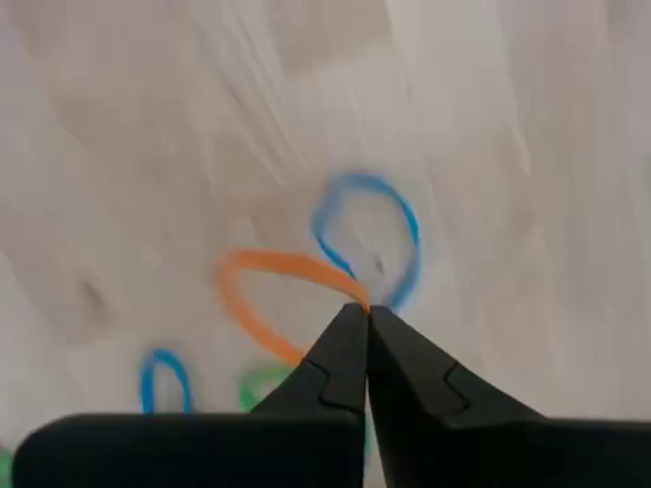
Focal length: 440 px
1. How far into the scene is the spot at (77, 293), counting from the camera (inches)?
7.7 inches
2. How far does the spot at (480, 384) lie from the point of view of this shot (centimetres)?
6.7 centimetres
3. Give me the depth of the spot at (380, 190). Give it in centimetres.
19.9 centimetres
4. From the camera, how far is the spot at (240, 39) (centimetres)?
17.8 centimetres
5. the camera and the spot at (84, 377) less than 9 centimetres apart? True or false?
false
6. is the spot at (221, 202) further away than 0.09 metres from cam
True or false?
true
